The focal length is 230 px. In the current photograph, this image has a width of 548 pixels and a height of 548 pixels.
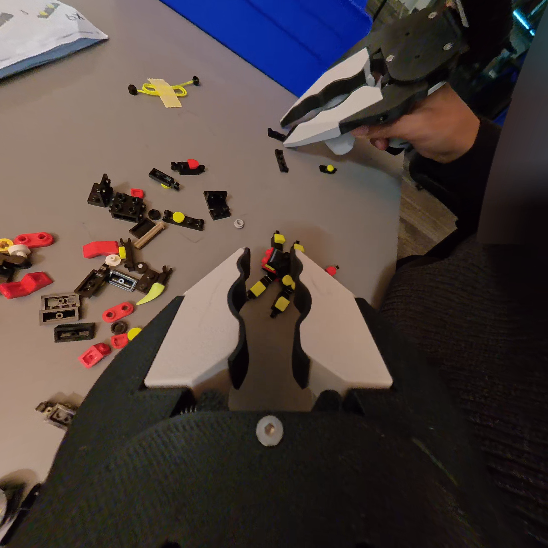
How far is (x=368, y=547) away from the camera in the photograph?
37mm

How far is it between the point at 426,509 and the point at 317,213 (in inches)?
9.12

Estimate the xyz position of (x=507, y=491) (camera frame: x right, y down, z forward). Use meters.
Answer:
(0.115, 0.107, 0.114)

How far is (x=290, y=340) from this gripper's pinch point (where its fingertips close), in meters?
0.07

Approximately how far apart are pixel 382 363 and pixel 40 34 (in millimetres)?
319

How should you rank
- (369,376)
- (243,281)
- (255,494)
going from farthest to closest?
(243,281) > (369,376) > (255,494)

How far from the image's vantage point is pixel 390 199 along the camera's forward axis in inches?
12.46

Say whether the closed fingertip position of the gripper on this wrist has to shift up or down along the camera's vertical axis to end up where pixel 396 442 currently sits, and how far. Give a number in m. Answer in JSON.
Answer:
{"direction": "down", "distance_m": 0.050}

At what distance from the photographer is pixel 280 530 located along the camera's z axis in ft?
0.12

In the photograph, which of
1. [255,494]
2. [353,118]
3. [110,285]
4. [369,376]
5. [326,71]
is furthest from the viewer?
[326,71]

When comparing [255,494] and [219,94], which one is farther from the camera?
[219,94]

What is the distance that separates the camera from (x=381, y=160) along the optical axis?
0.35 m

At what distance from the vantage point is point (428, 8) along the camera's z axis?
19.6 centimetres

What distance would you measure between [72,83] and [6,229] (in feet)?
0.44

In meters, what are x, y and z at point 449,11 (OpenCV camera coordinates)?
(0.141, -0.210, 0.184)

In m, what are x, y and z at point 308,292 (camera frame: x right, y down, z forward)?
(0.015, 0.008, 0.098)

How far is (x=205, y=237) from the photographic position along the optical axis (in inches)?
7.11

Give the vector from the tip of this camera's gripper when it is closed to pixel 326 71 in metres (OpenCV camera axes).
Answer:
(0.054, -0.193, 0.083)

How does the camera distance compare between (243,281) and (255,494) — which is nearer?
(255,494)

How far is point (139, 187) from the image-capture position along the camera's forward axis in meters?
0.17

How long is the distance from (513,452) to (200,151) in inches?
11.51

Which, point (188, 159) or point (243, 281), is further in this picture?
point (188, 159)

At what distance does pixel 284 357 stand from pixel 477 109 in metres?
2.50

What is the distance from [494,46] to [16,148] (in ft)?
1.17

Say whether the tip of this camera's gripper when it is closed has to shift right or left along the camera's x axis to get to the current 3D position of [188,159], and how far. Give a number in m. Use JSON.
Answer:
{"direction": "left", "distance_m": 0.070}

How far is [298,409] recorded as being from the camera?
162 mm

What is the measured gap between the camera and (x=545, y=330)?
14.2cm
